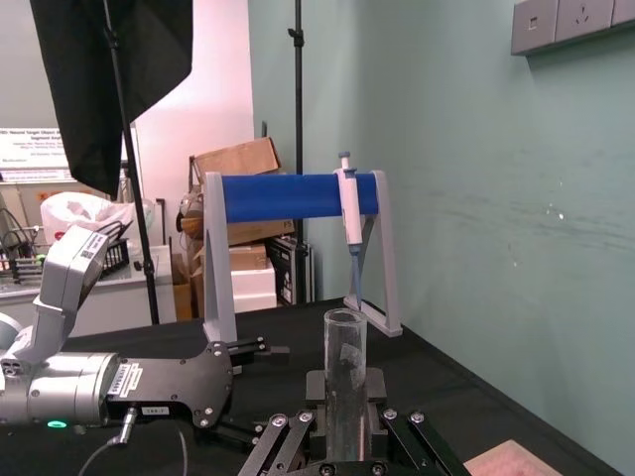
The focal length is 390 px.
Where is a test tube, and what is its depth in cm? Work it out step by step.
Pixel: (353, 436)
Opposite edges: (326, 385), (364, 384)
Size in pixels = √((364 - 326)² + (385 - 384)²) = 38 px
True size ≈ 1.6 cm
Distance from the camera = focal length · true size / size in pixels = 390 · 1.6 / 38 = 16.4 cm
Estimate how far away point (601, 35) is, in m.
0.604
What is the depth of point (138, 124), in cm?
238.0
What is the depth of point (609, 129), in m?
0.615
